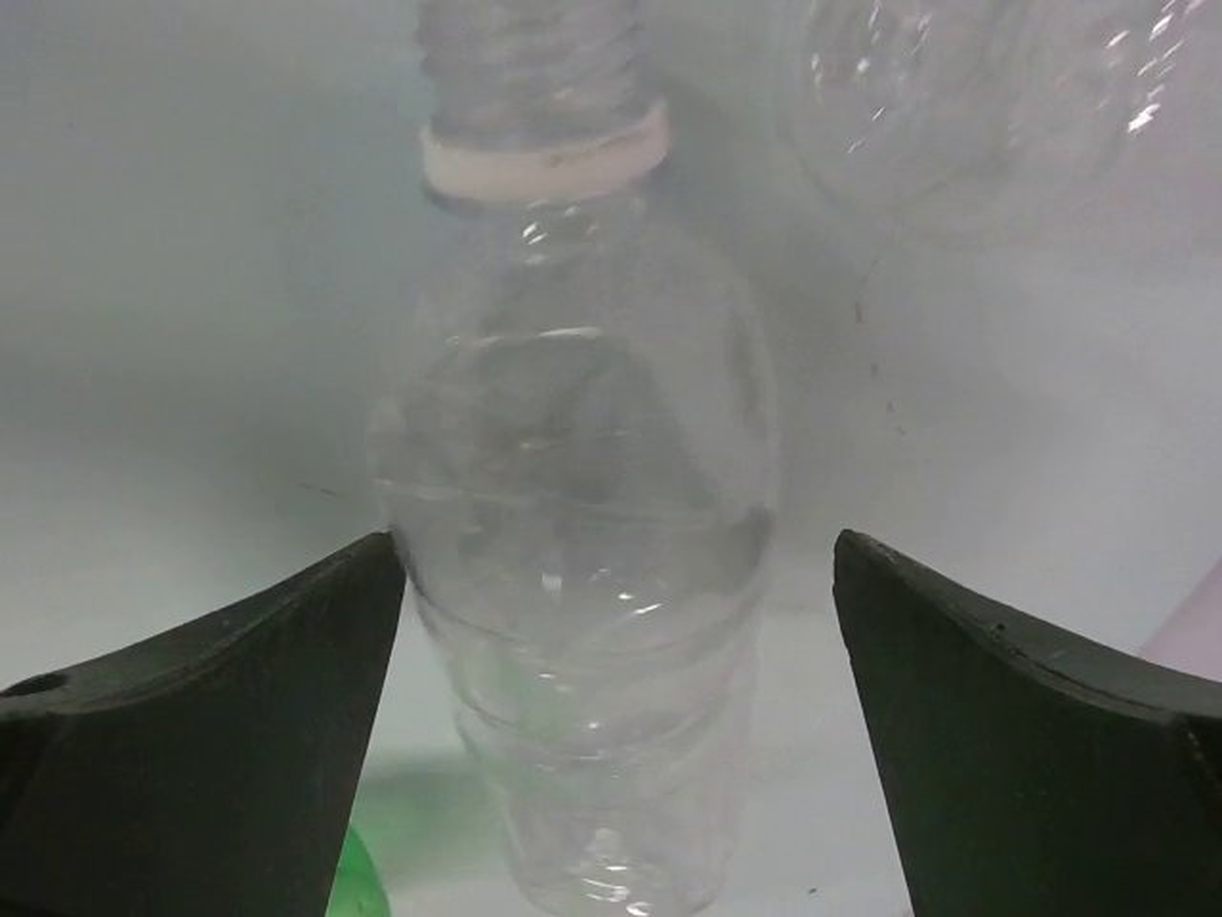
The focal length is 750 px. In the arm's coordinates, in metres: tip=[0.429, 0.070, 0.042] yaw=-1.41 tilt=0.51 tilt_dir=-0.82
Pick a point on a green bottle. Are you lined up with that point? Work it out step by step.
Green bottle: at (354, 883)
Spot straight below the gripper: (574, 489)
Gap right in the picture ≈ -0.069 m
Gap up in the picture ≈ -0.090 m
Picture right, in the arm's axes = (cos(yaw), sin(yaw)) = (cos(-1.41), sin(-1.41)) = (0.160, -0.987)
Picture up, in the arm's axes = (-sin(yaw), cos(yaw)) = (0.987, 0.160)
Move = gap right · picture right + gap up · picture up = -0.069 · (0.160, -0.987) + (-0.090) · (0.987, 0.160) = (-0.100, 0.054) m
Goal = tip + move = (0.429, 0.070) + (-0.100, 0.054) = (0.329, 0.124) m
Length of the move = √((-0.100)² + 0.054²) = 0.114 m
Lined up (within 0.02 m)? 0.114 ≥ 0.02, so no
